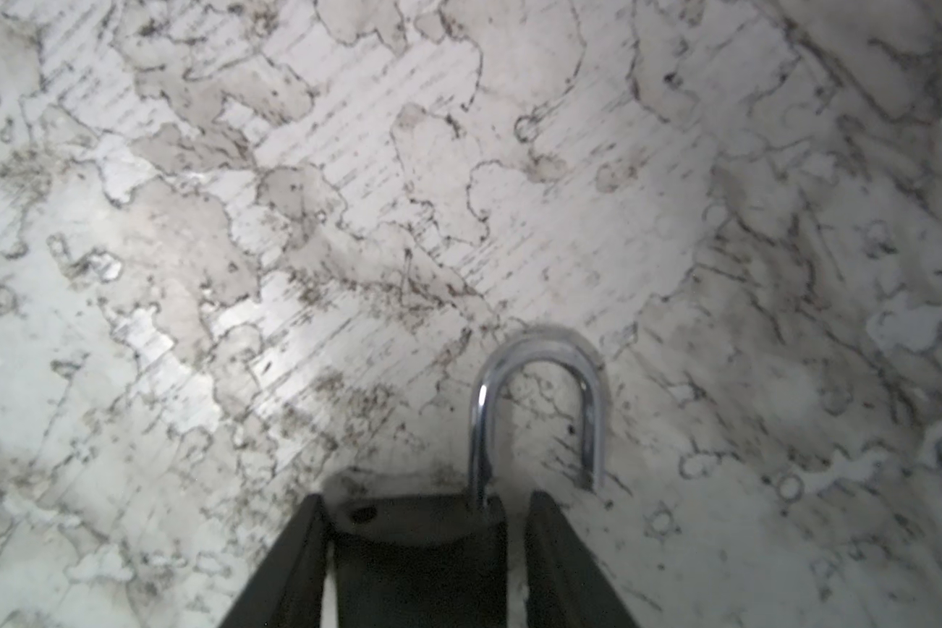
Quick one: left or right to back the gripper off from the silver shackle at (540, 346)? left
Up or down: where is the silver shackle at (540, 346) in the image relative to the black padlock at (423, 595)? up
